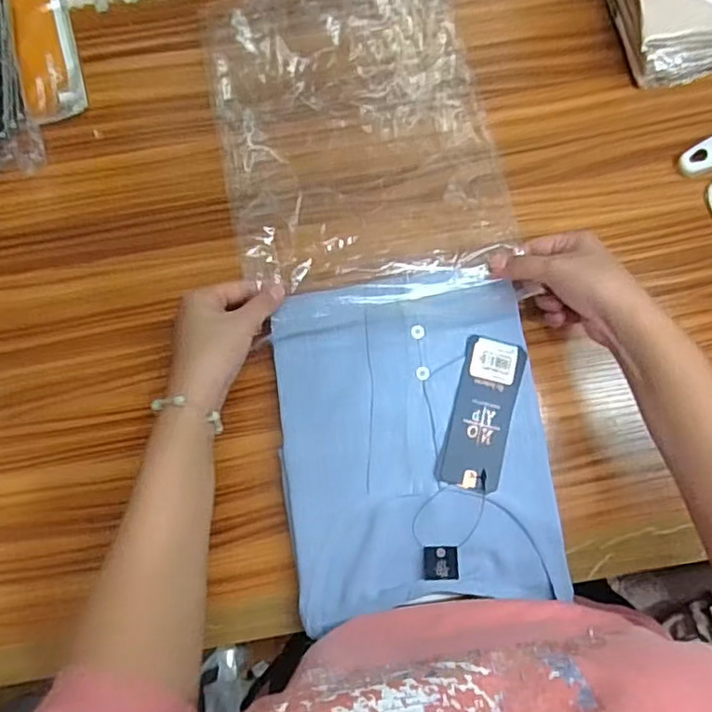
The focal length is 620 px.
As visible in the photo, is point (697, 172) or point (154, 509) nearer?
point (154, 509)

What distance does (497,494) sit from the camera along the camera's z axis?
468mm

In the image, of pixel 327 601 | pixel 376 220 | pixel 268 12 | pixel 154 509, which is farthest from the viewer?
pixel 268 12

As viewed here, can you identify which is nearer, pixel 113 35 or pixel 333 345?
pixel 333 345

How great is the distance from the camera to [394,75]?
54.5 centimetres

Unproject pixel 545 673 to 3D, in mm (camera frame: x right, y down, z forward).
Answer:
(80, 134, 255)

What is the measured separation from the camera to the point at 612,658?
25.3 cm

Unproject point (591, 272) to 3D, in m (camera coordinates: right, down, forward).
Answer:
(0.165, -0.058, 0.430)

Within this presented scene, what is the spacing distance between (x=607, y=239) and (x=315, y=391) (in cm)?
29.2

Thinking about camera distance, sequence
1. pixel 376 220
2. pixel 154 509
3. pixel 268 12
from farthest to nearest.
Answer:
pixel 268 12
pixel 376 220
pixel 154 509

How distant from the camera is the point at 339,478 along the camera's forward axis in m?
0.484

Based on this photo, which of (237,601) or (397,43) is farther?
(397,43)

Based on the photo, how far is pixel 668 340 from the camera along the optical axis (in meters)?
0.392

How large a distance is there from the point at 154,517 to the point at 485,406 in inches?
10.06

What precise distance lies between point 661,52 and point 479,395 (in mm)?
335

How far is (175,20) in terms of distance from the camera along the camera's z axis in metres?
0.605

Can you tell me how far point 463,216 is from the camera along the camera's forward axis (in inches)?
19.71

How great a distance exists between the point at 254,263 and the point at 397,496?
0.709 feet

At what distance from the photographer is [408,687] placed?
253mm

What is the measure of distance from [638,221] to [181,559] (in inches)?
18.42

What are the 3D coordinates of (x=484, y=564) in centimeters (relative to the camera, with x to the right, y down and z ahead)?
(9.7, 15.8, 45.9)

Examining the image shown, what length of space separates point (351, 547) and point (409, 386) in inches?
5.25

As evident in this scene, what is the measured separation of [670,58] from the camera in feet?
1.735
